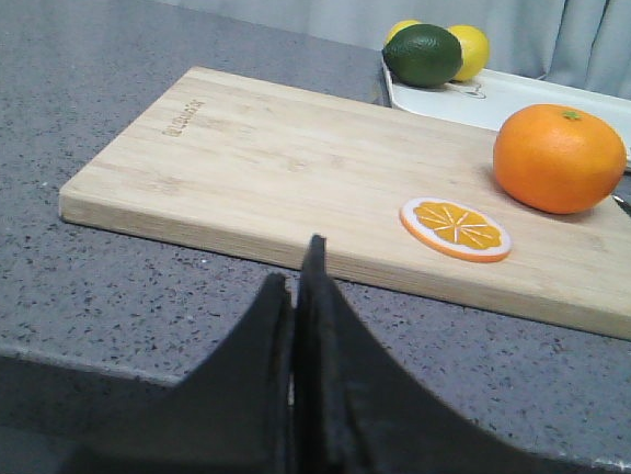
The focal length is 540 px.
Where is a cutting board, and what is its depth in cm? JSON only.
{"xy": [236, 166], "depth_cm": 30.6}
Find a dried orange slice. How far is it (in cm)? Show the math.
Pixel: (448, 226)
Edge pixels: (402, 208), (508, 250)
Size in pixels = sqrt((508 - 402)**2 + (250 - 208)**2) = 114 px
Physical size ~ 5.7 cm
Distance = focal length * physical size / size in pixels = 540 * 5.7 / 114 = 27.0 cm
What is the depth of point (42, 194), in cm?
27.1
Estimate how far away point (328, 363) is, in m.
0.083
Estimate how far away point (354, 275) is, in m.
0.255
